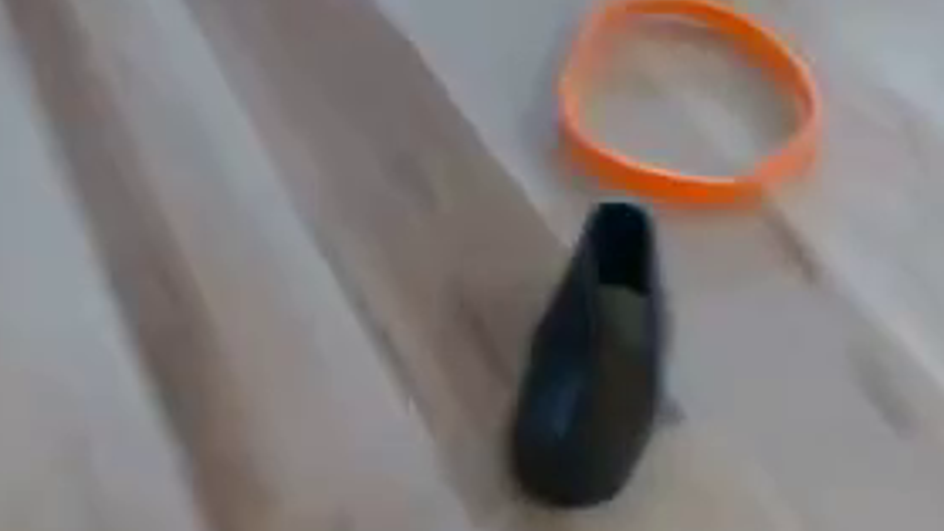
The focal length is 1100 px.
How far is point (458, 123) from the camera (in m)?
0.247
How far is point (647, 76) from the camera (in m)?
0.249
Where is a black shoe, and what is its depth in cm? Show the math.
Location: (593, 383)
Endpoints: (563, 506), (637, 207)
Size in the image = sqrt((637 - 563)**2 + (506 - 207)**2) = 308 px
True size ~ 5.7 cm
Distance = focal length * true size / size in the image = 1100 * 5.7 / 308 = 20.4 cm
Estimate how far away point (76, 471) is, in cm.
20.6
